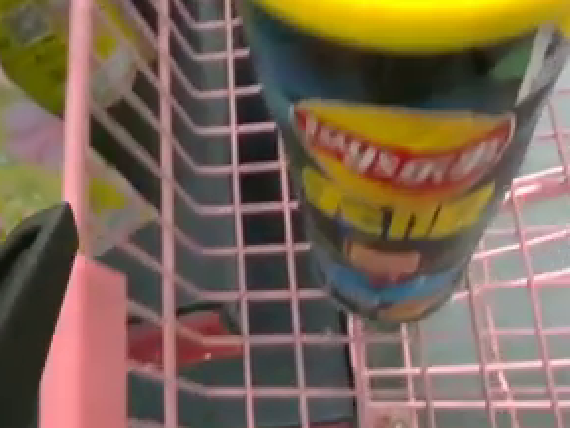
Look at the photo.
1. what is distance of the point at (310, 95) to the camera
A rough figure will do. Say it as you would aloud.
eleven centimetres
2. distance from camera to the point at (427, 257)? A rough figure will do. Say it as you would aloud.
eighteen centimetres
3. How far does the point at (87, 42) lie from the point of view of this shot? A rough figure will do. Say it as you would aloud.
twenty-two centimetres
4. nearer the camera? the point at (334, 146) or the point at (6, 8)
the point at (334, 146)
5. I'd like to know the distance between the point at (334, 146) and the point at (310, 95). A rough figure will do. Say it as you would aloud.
two centimetres
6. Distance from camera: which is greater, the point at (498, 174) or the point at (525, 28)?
the point at (498, 174)
